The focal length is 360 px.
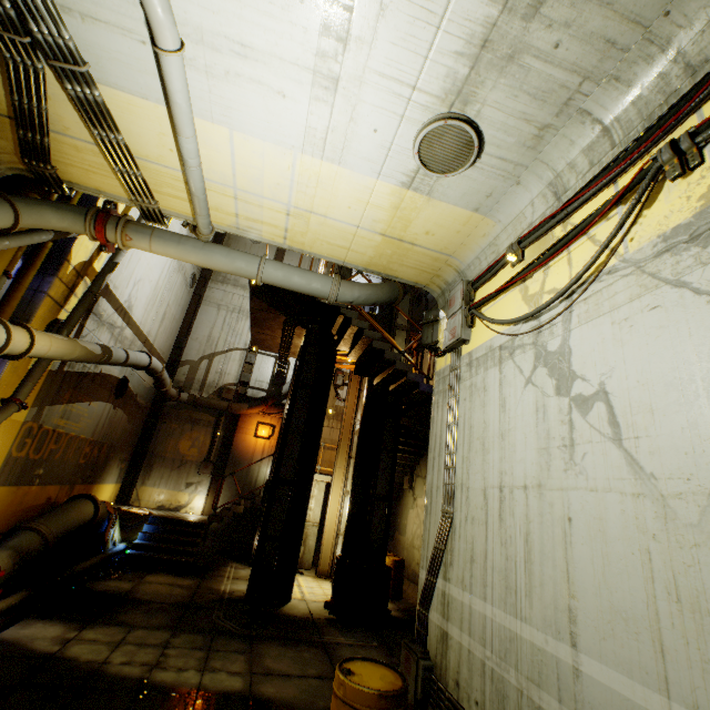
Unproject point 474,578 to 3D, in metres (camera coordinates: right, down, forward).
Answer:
(1.45, 2.72, 4.32)

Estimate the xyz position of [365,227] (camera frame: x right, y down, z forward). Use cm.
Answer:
(18, -216, 604)

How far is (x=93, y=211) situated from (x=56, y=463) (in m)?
7.37

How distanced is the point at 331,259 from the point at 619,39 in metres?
4.83

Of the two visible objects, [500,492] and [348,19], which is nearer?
[348,19]

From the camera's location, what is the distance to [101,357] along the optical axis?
830cm

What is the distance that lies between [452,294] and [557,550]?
14.1ft

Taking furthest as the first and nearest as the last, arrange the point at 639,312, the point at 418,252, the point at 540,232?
the point at 418,252, the point at 540,232, the point at 639,312

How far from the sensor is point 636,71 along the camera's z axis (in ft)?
11.2

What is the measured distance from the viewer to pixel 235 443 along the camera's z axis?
16.7 metres

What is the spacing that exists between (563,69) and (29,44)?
19.1 ft

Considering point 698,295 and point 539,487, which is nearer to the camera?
point 698,295

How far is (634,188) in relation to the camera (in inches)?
130

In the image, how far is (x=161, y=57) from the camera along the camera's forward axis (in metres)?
3.76

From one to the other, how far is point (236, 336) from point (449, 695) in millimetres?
16651

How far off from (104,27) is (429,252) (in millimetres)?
5060

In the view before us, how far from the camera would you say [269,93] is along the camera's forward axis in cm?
421

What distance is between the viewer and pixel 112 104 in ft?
15.3

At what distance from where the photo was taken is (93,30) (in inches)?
152

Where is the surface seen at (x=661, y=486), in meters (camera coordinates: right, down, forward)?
(2.22, 0.95, 2.57)

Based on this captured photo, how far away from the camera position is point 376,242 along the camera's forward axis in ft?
20.8

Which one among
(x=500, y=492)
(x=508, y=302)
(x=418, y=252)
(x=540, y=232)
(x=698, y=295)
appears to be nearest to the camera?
(x=698, y=295)

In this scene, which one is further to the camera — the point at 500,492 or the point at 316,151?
the point at 316,151
